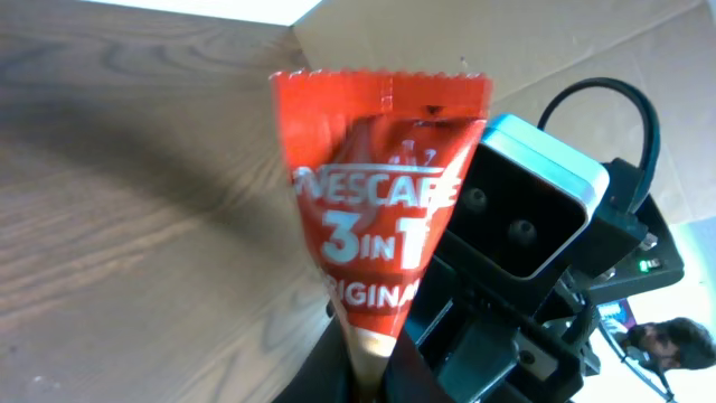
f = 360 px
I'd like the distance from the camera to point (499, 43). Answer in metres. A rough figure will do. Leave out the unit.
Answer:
0.80
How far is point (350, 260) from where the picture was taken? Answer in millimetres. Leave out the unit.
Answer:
69
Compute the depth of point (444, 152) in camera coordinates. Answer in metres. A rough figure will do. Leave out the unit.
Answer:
0.07
